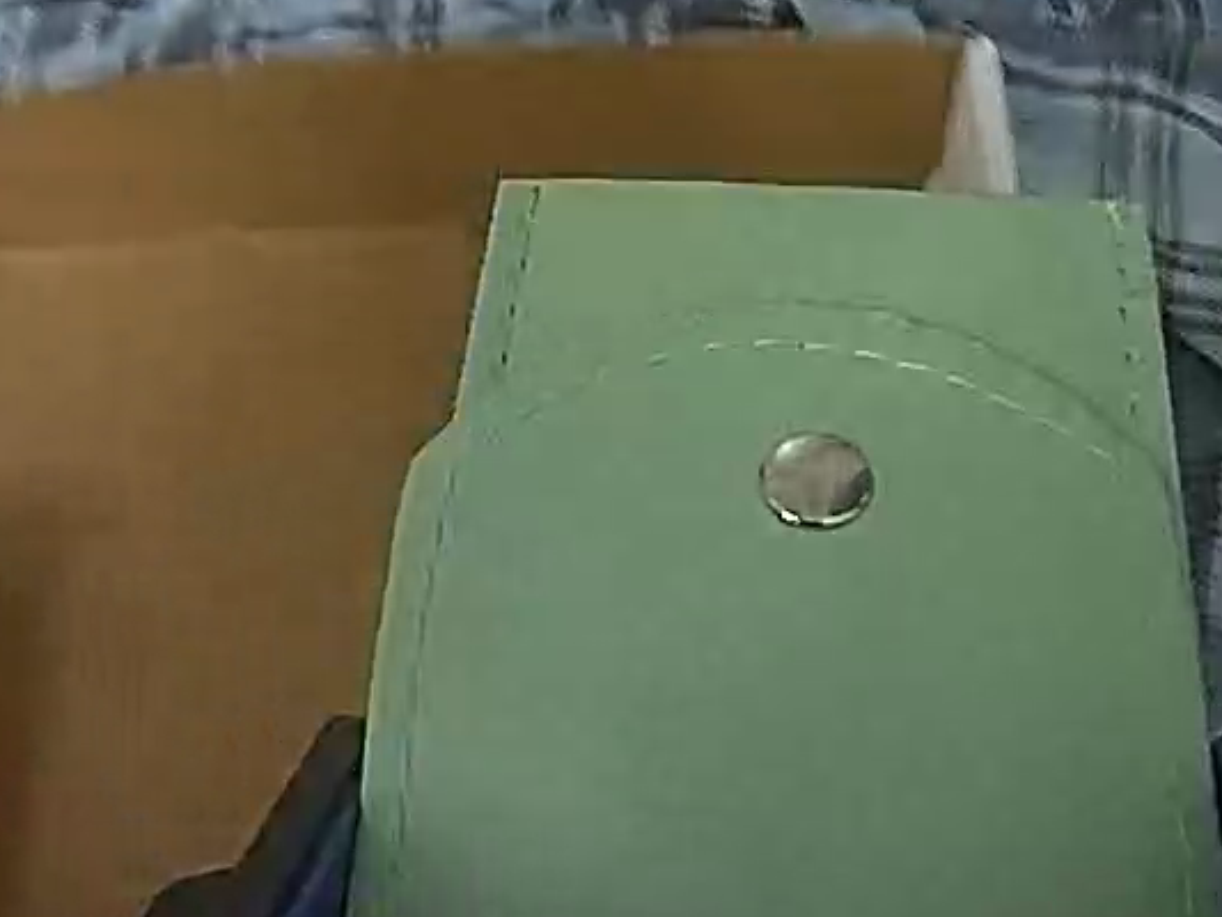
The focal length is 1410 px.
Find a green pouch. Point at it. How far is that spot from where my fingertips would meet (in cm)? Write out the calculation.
Where the fingertips would meet: at (803, 765), depth ≈ 12.9 cm
Green pouch: at (750, 828), depth ≈ 10.5 cm
Ahead = object depth - fingertip depth = 10.5 - 12.9 = -2.4 cm
Right of the fingertips ≈ -0.4 cm
Down from the fingertips ≈ -0.2 cm
Straight-line distance = √(ahead² + right² + down²) = √((-2.4)² + (-0.4)² + (-0.2)²) = 2.4 cm
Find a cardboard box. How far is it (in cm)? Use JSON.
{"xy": [191, 301], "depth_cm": 25.1}
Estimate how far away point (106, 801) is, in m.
0.201
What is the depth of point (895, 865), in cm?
10.3
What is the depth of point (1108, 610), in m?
0.116
